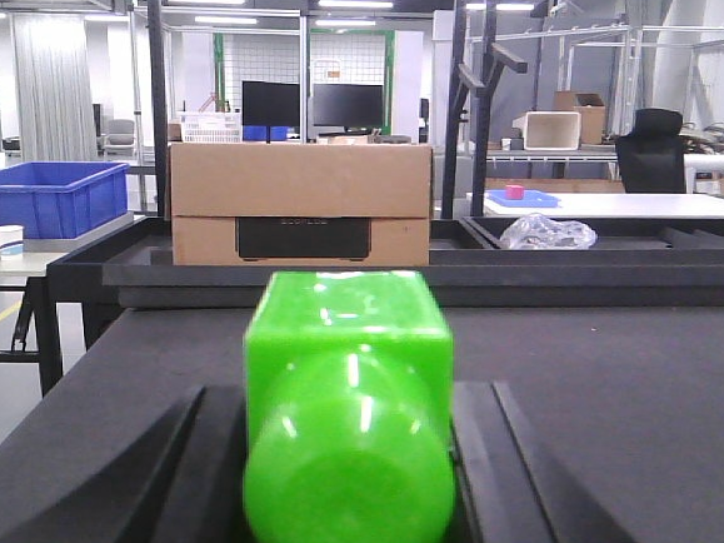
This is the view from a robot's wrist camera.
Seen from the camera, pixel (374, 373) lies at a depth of 9 centimetres.
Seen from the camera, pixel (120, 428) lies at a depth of 70 centimetres.
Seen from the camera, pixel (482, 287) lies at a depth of 110 centimetres.
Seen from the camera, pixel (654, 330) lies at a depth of 103 centimetres.
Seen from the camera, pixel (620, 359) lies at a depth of 91 centimetres.
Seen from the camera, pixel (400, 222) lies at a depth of 109 centimetres.
